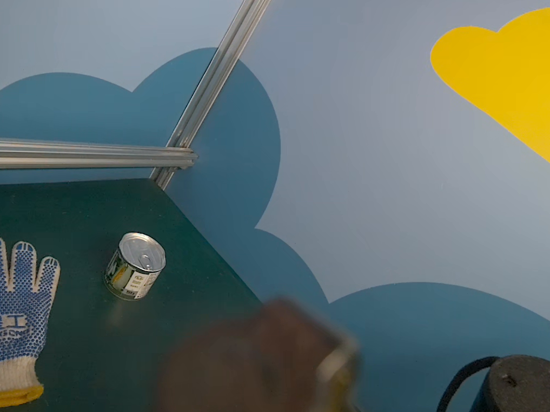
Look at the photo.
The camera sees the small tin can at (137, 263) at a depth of 50.7 cm.
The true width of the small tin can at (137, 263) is 6.5 cm.
